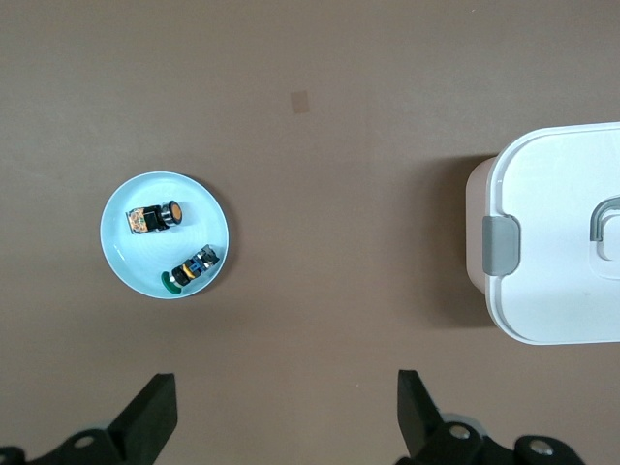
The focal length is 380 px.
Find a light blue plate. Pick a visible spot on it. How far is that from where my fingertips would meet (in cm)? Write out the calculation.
Where the fingertips would meet: pixel (289, 378), depth ≈ 16.4 cm
Light blue plate: pixel (139, 257), depth ≈ 55.1 cm
Ahead = object depth - fingertip depth = 55.1 - 16.4 = 38.7 cm
Right of the fingertips ≈ -24.6 cm
Down from the fingertips ≈ -3.2 cm
Distance = √(ahead² + right² + down²) = √(38.7² + (-24.6)² + (-3.2)²) = 46.0 cm
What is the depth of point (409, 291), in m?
0.558
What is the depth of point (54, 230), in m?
0.552
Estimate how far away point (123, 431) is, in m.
0.113
